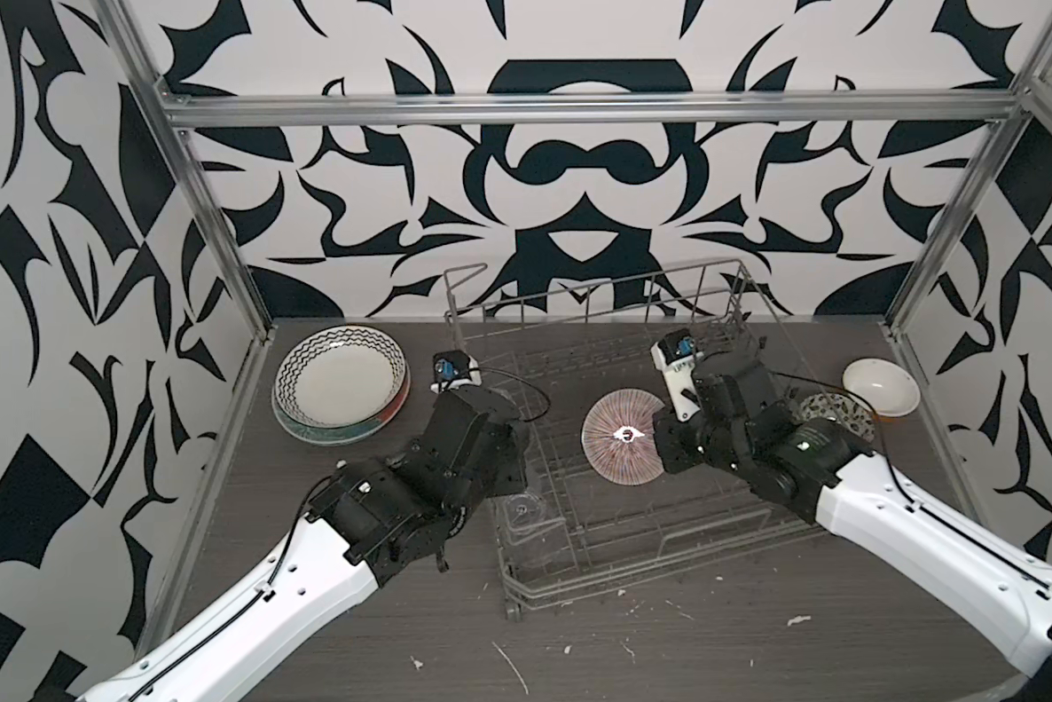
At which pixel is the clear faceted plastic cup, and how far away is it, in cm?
(523, 539), 73.4 cm
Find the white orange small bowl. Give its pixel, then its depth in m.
(884, 388), 1.104 m
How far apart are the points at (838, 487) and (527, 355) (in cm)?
65.4
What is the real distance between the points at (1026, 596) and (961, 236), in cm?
84.1
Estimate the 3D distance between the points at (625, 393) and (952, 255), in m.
0.708
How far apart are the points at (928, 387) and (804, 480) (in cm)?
80.3
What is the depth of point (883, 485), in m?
0.529
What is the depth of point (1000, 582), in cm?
46.2
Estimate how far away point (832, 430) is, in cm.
57.7
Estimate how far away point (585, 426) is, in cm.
79.6
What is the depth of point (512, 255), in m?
1.167
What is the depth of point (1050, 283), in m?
0.920
